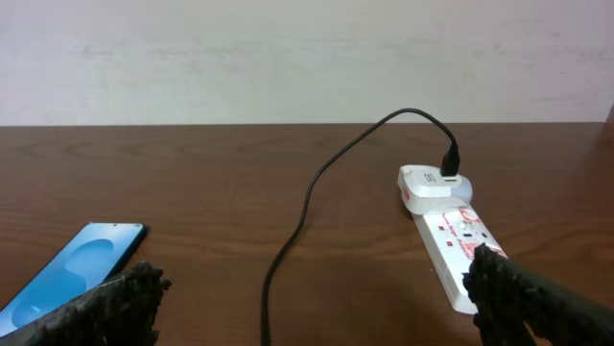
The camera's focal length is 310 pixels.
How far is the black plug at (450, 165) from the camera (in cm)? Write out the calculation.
Actual size ~ 3.4 cm
Endpoints: (448, 176), (454, 145)
Apparent size = sqrt((454 - 448)**2 + (176 - 145)**2) = 32 px
Depth = focal length * actual size / apparent size = 310 * 3.4 / 32 = 32.9 cm
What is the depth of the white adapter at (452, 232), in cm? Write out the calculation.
Actual size ~ 6.3 cm
Endpoints: (426, 245), (480, 220)
Apparent size = sqrt((480 - 426)**2 + (245 - 220)**2) = 60 px
Depth = focal length * actual size / apparent size = 310 * 6.3 / 60 = 32.5 cm
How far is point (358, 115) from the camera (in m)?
0.598
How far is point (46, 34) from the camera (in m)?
0.540
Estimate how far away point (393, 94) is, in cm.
57.4
